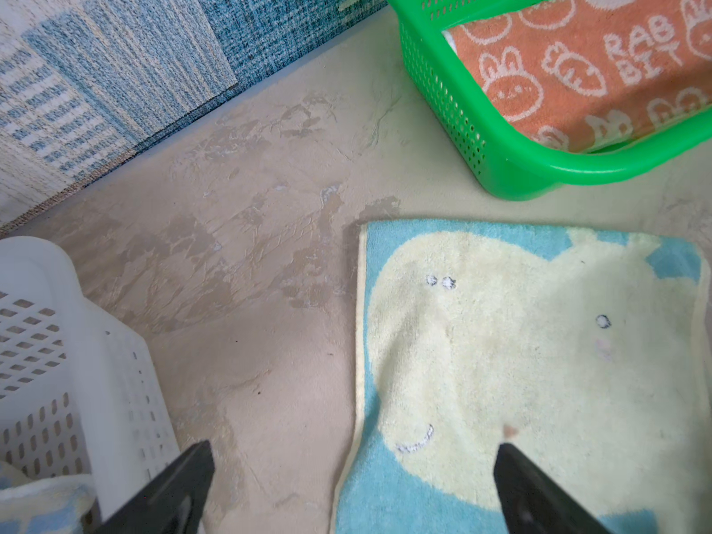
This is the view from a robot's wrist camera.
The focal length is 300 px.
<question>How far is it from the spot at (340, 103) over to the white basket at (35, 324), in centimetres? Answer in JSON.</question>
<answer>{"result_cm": 29.7}</answer>
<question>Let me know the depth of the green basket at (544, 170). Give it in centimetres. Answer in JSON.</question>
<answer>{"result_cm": 16.3}</answer>
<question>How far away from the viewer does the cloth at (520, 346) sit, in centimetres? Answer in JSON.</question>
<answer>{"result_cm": 22.8}</answer>
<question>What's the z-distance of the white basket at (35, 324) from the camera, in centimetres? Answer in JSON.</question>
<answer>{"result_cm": 20.3}</answer>
